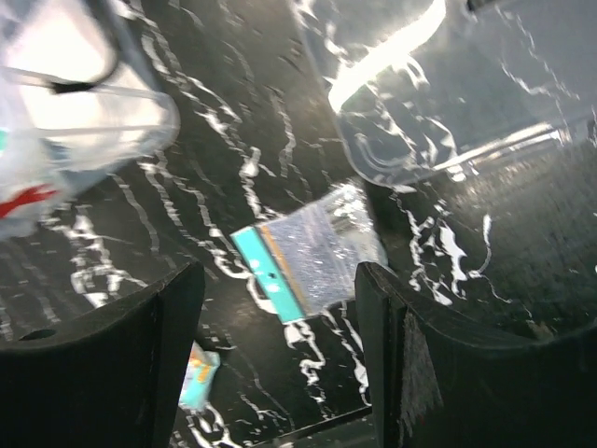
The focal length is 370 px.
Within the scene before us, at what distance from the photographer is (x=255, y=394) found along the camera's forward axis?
0.31m

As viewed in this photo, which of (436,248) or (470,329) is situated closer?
(470,329)

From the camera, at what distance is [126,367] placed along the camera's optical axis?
7.8cm

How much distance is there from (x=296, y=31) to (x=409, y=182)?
0.11 meters

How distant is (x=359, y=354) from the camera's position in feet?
0.89

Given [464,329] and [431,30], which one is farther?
[431,30]

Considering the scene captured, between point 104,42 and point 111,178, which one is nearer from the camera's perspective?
point 104,42

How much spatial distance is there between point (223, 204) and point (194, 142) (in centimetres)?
4.8

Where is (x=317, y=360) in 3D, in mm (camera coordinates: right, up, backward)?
(14, -102, -281)

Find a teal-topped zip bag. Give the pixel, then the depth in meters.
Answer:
(312, 257), 0.247 meters

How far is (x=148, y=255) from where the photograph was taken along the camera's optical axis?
295mm

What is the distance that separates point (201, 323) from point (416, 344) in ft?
0.82

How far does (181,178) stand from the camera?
26.7cm

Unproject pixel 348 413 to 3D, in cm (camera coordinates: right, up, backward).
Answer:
(3.9, -14.6, -28.8)

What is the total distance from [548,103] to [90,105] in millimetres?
292

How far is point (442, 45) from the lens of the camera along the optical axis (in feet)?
0.66

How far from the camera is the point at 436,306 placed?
0.10m

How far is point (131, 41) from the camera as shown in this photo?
0.813 feet
